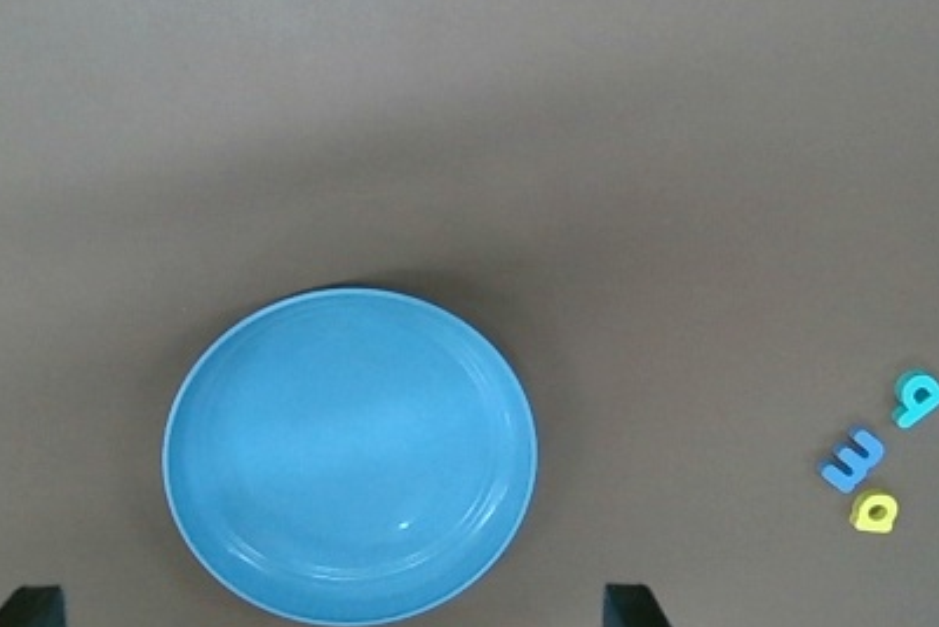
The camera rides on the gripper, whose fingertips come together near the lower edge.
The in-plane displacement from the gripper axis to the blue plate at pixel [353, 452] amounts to 1.3 cm to the left and 7.2 cm down.
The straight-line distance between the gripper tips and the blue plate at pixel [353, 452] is 34.0 cm.
